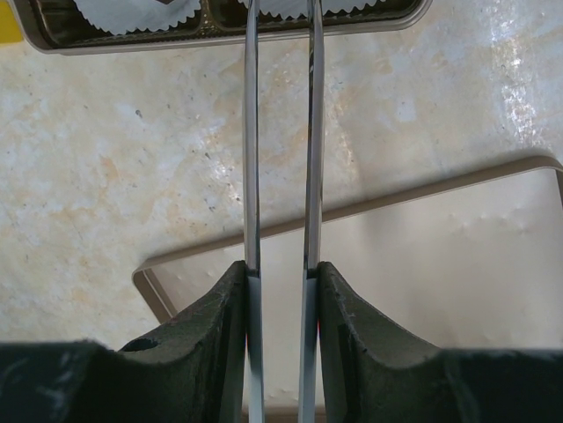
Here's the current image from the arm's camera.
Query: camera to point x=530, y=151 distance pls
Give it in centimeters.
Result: 20.2 centimeters
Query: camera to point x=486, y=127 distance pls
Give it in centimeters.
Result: 20.4 centimeters
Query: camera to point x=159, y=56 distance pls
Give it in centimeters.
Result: 24.5 centimeters
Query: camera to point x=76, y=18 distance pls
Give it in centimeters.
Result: 21.5 centimeters
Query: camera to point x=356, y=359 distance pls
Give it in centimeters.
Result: 6.3 centimeters
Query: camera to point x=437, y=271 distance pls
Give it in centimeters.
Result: 25.1 centimeters
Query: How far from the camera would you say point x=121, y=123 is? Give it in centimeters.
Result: 27.7 centimeters
